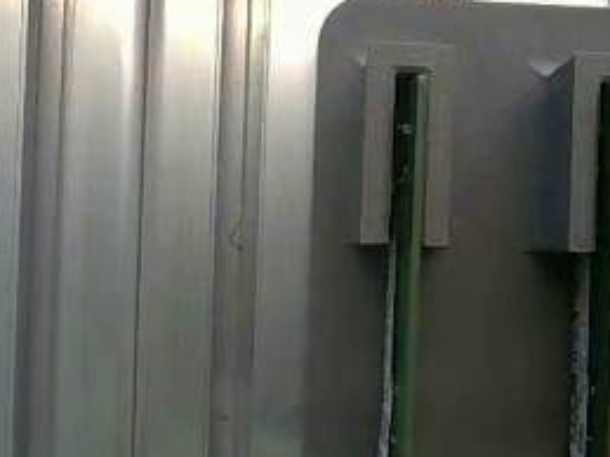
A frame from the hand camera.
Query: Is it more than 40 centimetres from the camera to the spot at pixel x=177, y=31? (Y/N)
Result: N.
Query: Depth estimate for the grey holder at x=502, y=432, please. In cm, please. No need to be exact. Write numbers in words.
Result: Eighteen centimetres.
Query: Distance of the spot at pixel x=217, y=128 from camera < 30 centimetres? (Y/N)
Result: Y.
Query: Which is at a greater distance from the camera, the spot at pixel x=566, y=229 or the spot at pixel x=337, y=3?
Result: The spot at pixel x=337, y=3.
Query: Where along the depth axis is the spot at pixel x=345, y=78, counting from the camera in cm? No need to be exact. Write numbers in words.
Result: Eighteen centimetres.
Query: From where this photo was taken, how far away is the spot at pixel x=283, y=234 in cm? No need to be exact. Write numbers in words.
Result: Nineteen centimetres.
